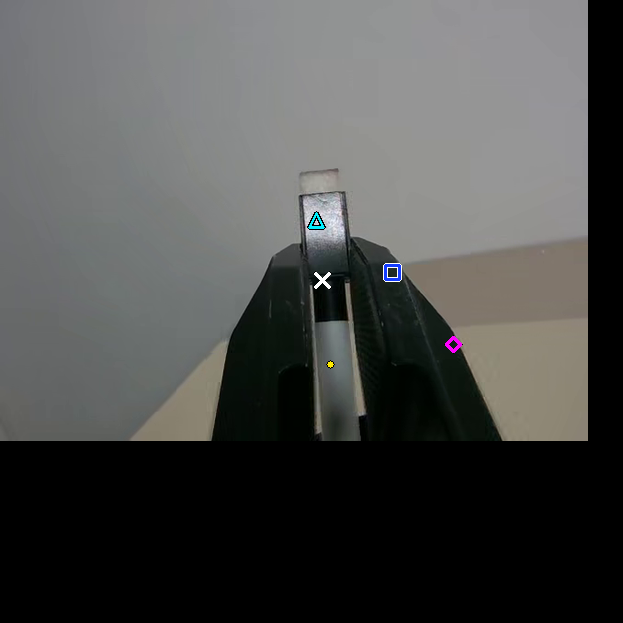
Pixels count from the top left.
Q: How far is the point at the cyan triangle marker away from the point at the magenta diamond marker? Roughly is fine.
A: ~2 inches
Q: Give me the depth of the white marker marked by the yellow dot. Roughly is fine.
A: ~4 inches
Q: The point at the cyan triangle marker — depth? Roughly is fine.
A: ~4 inches
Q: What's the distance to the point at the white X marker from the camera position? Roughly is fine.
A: ~4 inches
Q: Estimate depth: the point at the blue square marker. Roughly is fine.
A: ~3 inches
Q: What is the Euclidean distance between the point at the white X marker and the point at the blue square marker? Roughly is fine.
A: ~1 inch
